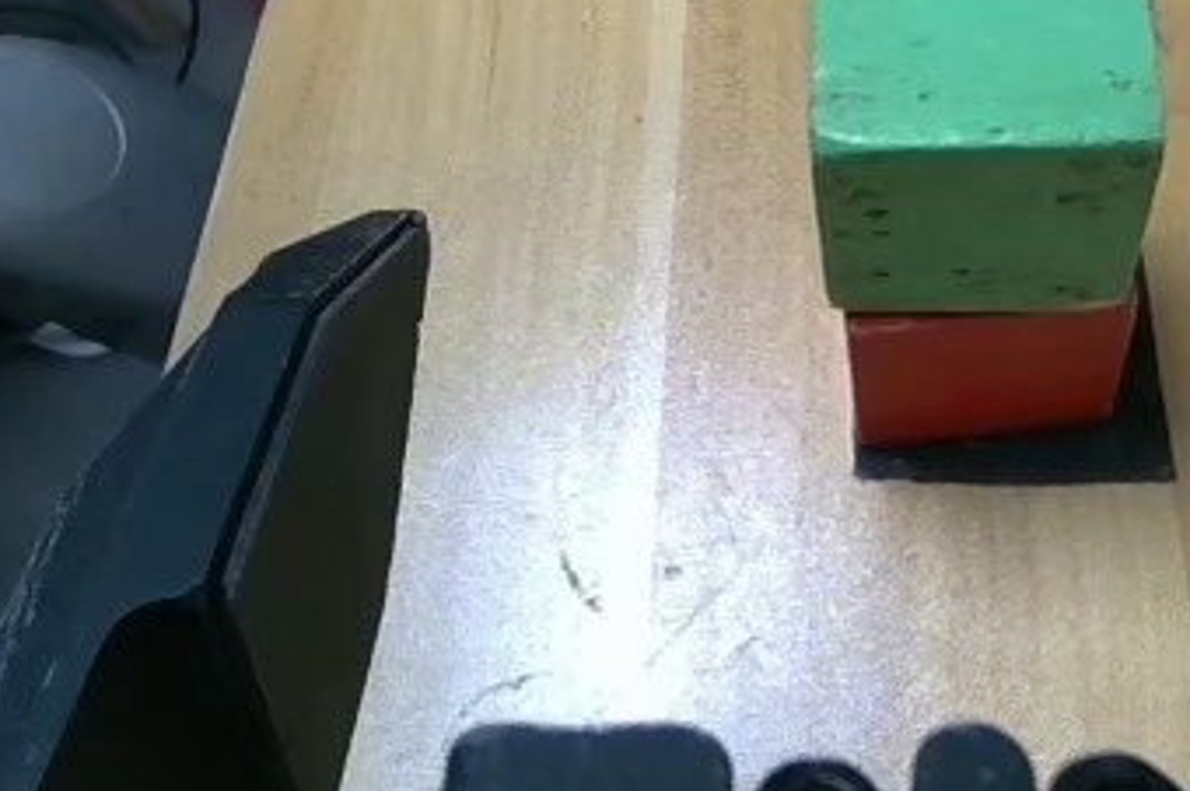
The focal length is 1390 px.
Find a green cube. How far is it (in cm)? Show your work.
Pixel: (985, 50)
Edge pixels: (813, 98), (1160, 98)
Apparent size = 1160 − 813 = 347 px
True size ≈ 3.7 cm
Depth = focal length × true size / apparent size = 1390 × 3.7 / 347 = 14.8 cm
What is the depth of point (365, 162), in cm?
25.8
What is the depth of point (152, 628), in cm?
7.7
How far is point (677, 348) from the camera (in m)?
0.227
